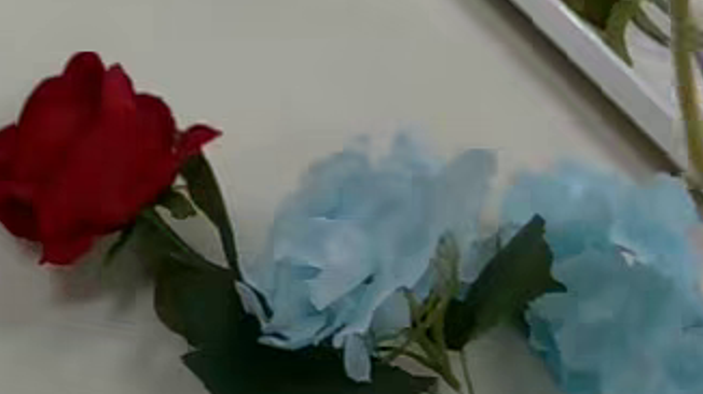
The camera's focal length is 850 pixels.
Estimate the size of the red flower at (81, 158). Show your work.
Real size ~ 7.6 cm
Edge pixels: (12, 231), (142, 96)
Size in pixels = sqrt((142 - 12)**2 + (231 - 96)**2) = 187 px
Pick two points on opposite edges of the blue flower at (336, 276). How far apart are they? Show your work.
Real size ~ 9.7 cm
Edge pixels: (282, 347), (430, 154)
Size in pixels = sqrt((430 - 282)**2 + (347 - 154)**2) = 243 px
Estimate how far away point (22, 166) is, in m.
0.317
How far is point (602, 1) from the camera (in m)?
0.681
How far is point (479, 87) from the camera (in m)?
0.582
